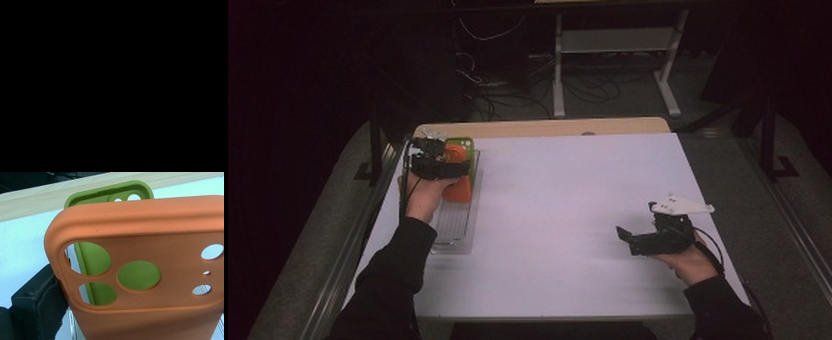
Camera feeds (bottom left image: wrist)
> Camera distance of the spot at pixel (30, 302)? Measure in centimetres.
6.6
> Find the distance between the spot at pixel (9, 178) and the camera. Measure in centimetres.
110.4
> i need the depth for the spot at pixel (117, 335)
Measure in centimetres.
9.7
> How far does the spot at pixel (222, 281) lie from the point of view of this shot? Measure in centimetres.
7.2
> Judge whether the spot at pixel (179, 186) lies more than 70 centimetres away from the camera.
no
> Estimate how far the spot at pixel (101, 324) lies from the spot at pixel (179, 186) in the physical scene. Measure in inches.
10.9
